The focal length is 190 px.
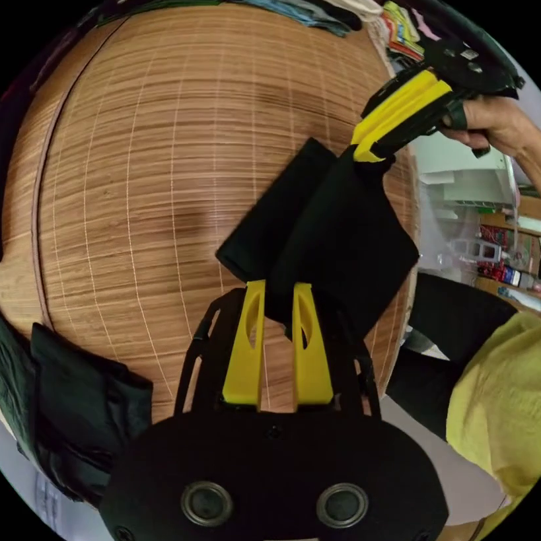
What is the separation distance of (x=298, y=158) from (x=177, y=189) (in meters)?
0.175

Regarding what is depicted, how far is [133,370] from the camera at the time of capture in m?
0.221

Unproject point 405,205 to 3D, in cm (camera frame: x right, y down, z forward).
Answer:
(30.3, -15.4, 34.2)

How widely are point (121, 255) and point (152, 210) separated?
73mm

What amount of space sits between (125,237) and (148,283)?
70 millimetres

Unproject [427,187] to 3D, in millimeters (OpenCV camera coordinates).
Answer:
(1419, -797, 1242)

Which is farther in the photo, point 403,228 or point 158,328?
point 403,228

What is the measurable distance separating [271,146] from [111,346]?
385 mm

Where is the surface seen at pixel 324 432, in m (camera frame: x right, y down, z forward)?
(0.016, 0.048, 0.041)

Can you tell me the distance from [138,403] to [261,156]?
0.418m

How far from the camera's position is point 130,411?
0.192 meters

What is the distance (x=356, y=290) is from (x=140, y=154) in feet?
1.286

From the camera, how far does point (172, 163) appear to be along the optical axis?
205 millimetres

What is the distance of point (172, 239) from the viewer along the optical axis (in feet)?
0.729

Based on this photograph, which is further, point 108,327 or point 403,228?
point 403,228

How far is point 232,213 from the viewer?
243 millimetres

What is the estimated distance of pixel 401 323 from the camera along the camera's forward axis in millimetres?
404

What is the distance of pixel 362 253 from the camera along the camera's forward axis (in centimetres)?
29.5

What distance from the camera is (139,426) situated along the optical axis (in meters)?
0.200

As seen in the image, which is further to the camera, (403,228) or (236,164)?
(403,228)

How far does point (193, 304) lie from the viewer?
0.243 m
